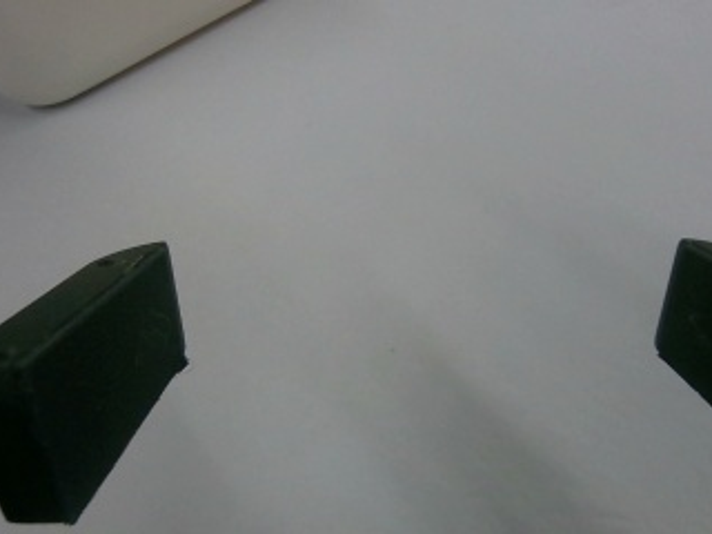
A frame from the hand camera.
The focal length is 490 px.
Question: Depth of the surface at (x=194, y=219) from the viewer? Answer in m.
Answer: 0.228 metres.

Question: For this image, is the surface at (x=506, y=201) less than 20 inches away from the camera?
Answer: Yes

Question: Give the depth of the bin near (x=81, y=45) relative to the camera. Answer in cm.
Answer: Estimated at 28.0 centimetres.

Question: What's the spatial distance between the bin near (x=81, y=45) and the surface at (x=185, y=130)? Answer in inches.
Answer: They're about 3.2 inches apart.

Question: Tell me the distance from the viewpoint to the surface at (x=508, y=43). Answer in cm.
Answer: It's 27.5 centimetres away.

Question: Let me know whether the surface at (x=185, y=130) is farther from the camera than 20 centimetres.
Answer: Yes

